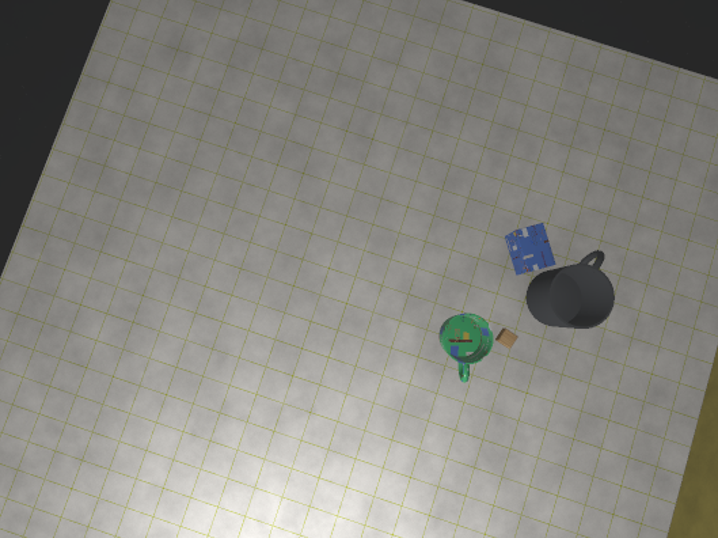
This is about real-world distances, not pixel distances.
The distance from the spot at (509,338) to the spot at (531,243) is 145 millimeters.
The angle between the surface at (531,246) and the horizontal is 0°.
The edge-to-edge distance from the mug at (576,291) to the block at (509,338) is 42 millimeters.
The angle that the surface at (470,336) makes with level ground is 0°.
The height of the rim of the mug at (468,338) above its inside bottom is 59 millimeters.
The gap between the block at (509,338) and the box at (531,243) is 84 millimeters.
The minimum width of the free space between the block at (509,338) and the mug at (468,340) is 19 millimeters.
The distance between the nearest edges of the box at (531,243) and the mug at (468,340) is 93 millimeters.
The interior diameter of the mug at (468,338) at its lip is 68 millimeters.
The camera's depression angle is 84°.
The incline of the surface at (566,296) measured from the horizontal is 0°.
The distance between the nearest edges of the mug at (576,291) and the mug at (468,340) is 79 millimeters.
